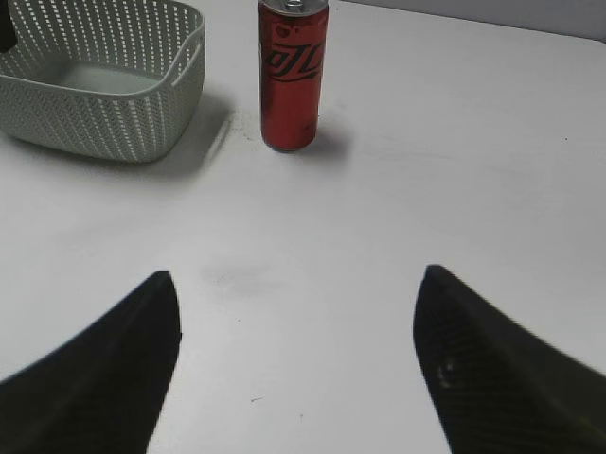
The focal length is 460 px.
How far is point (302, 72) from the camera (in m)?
0.38
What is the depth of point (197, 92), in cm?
42.2
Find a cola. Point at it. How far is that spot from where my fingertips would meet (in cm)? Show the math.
Where the fingertips would meet: pixel (300, 307), depth ≈ 12.1 cm
Cola: pixel (293, 75), depth ≈ 37.8 cm
Ahead = object depth - fingertip depth = 37.8 - 12.1 = 25.7 cm
Right of the fingertips ≈ -0.9 cm
Down from the fingertips ≈ -13.5 cm
Distance = √(ahead² + right² + down²) = √(25.7² + (-0.9)² + (-13.5)²) = 29.0 cm
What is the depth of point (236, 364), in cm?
31.4
